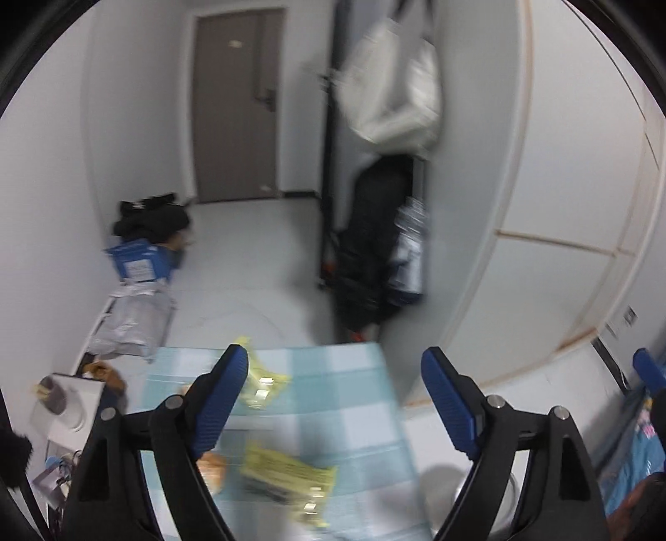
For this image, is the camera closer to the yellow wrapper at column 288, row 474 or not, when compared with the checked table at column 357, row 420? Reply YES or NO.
YES

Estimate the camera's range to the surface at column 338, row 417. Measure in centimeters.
It's about 35.0 cm away.

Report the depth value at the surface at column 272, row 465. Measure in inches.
Around 10.2 in.

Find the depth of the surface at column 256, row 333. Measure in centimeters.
About 99.8 cm from the camera.

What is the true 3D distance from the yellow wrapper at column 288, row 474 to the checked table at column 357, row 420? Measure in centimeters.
Just about 13.5 cm.

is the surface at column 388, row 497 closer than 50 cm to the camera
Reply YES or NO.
YES

